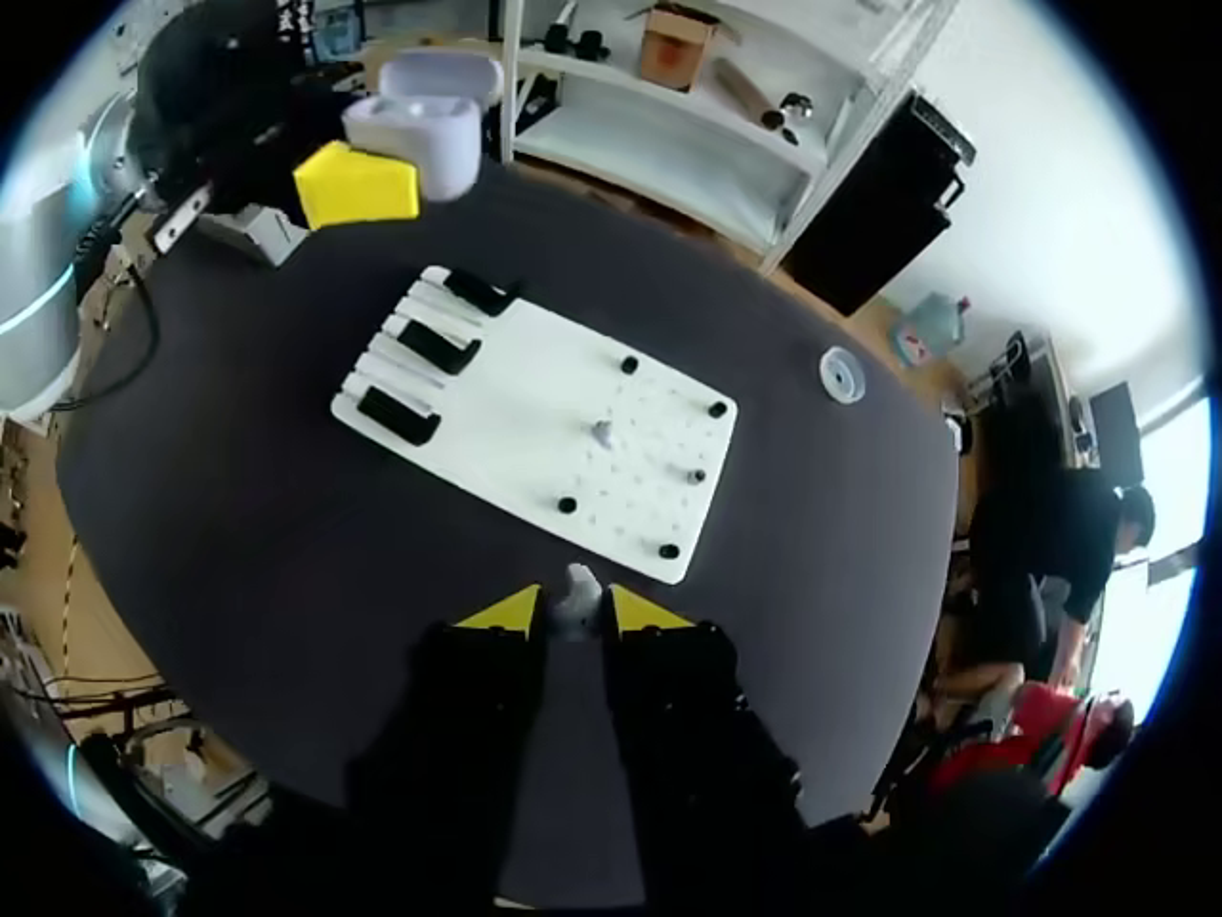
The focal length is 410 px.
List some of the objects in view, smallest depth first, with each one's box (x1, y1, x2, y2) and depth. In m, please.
black plastic clip: [357, 386, 441, 445]; 0.252 m
black plastic clip: [397, 319, 481, 376]; 0.272 m
black plastic clip: [445, 269, 519, 317]; 0.297 m
white pegboard: [332, 267, 737, 585]; 0.298 m
white round lid: [819, 346, 865, 405]; 0.376 m
white shelf: [516, 103, 779, 254]; 1.334 m

